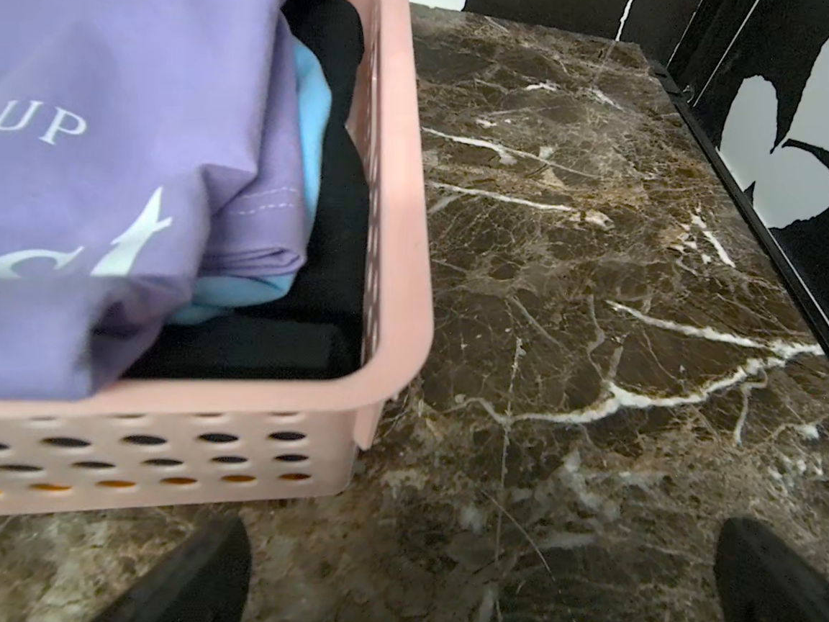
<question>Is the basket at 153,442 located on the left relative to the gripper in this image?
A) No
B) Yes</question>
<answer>B)</answer>
